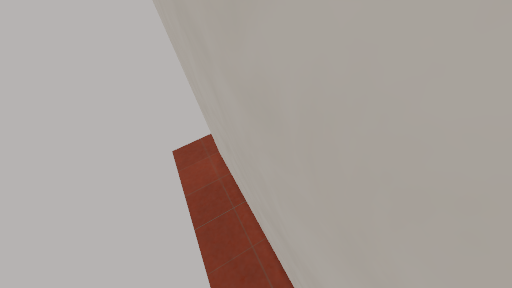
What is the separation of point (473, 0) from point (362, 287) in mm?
429

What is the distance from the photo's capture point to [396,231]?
20.6cm

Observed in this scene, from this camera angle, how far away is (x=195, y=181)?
106.95 inches

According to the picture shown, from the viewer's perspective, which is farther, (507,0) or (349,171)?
(349,171)

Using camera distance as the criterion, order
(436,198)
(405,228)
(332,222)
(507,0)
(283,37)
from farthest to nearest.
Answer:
(332,222), (283,37), (405,228), (436,198), (507,0)

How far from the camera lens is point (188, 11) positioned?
0.624 m

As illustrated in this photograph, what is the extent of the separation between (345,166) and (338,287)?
430 millimetres

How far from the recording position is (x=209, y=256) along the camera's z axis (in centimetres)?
200.4

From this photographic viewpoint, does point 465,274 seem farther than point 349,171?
No

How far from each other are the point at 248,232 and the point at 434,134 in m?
2.208

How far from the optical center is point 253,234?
2.085m

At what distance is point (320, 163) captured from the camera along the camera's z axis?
11.36 inches

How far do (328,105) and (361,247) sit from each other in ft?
0.734

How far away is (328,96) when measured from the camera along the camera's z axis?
8.17 inches

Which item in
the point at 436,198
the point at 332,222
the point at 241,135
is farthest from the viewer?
the point at 241,135

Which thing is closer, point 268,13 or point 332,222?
point 268,13

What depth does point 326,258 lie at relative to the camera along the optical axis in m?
0.472

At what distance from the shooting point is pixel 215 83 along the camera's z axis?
2.490 ft

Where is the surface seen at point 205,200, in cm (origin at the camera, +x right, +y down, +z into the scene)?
(-63.9, 71.5, 247.6)

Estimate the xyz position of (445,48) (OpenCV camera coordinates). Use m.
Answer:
(0.103, -0.052, 0.106)

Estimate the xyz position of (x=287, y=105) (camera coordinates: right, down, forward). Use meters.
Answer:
(0.048, -0.059, 0.301)

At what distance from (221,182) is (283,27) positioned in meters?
2.543

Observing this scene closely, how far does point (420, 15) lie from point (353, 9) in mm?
47
